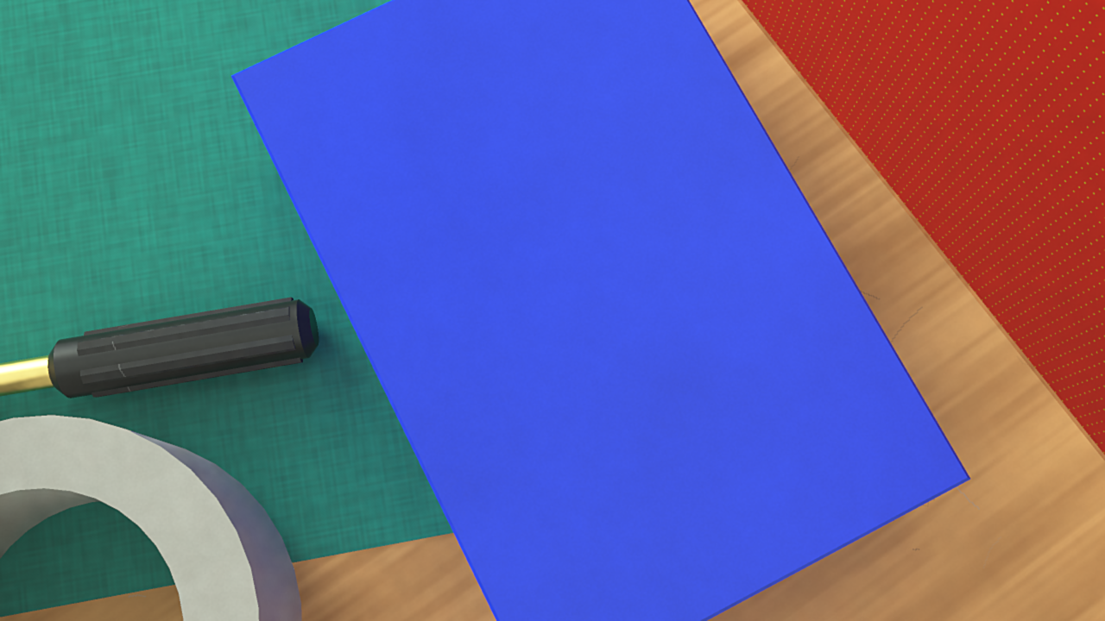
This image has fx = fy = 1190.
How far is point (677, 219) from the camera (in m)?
0.301
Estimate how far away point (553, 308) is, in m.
0.296
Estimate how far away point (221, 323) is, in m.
0.335
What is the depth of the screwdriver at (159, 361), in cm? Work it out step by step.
True size ≈ 1.9 cm
Endpoints: (152, 320), (163, 385)
Size in the image = √((163 − 152)² + (385 − 320)²) = 66 px
Depth = focal length × true size ÷ size in the image = 1190 × 1.9 ÷ 66 = 34.3 cm
